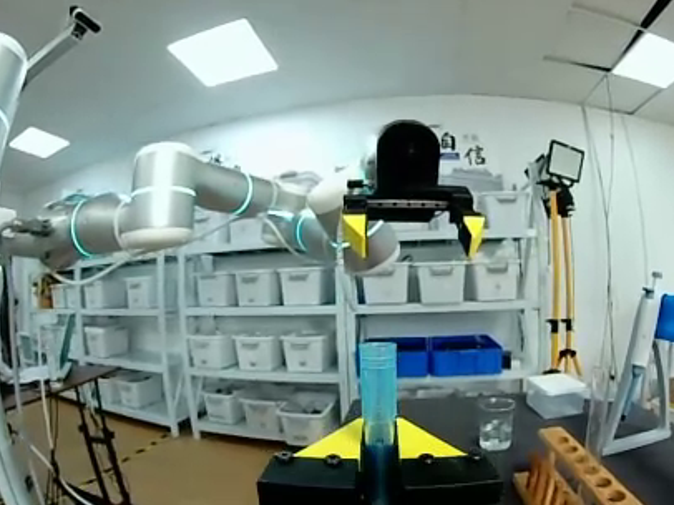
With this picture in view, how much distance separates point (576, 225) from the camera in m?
2.26

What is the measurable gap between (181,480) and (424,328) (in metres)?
1.94

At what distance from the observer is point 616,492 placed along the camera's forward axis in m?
0.19

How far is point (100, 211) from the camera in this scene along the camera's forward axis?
55.8 cm

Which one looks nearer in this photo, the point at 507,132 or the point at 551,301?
the point at 551,301

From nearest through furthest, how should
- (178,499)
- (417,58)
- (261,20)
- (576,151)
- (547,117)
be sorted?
(178,499)
(576,151)
(261,20)
(417,58)
(547,117)

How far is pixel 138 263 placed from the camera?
2.83m

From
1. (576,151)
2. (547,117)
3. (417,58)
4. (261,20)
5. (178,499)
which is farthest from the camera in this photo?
(547,117)

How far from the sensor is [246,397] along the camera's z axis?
2171 millimetres

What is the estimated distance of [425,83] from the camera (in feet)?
8.19

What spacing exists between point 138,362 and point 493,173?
3.13 metres

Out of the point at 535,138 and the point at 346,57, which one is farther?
the point at 535,138

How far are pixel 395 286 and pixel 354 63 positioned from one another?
5.359 feet

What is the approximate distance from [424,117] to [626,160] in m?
1.85

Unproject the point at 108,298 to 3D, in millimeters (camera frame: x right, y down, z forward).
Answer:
(-1989, 320, 2544)

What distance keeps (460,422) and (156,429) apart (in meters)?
2.57

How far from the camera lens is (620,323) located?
2.08 metres

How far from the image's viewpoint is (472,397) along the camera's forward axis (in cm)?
79.0

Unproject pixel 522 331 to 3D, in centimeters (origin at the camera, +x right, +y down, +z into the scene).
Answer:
(130.6, 54.0, 218.8)

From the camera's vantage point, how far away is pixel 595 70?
72.33 inches

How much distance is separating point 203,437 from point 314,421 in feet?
3.19

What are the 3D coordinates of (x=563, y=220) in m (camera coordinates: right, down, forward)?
(1.443, -0.251, 1.916)

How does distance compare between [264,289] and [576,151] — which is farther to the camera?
[264,289]
